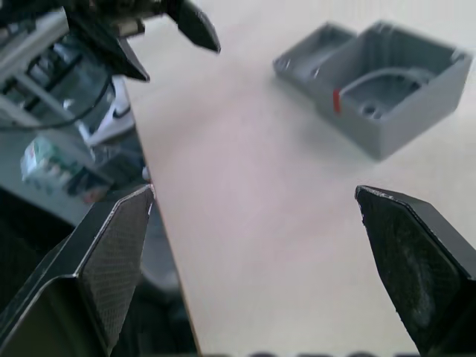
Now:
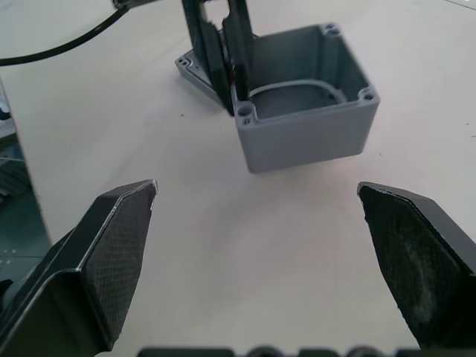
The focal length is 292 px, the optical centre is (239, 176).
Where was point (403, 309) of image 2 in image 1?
on the gripper
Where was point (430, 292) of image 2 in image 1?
on the gripper
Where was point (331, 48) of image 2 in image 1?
moved
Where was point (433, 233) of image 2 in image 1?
on the gripper
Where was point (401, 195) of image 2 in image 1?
on the gripper
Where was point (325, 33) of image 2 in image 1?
moved
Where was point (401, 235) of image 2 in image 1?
on the gripper
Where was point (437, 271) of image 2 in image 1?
on the gripper
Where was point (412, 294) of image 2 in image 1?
on the gripper
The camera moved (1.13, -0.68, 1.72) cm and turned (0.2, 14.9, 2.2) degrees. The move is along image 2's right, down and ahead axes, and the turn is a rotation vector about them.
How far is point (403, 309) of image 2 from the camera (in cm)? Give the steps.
Match in image 1: it moves with the camera, so can't triangulate
Depth by eye ~ 7.5 cm
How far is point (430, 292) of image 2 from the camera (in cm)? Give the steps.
Match in image 1: it moves with the camera, so can't triangulate
Depth by eye ~ 6.5 cm
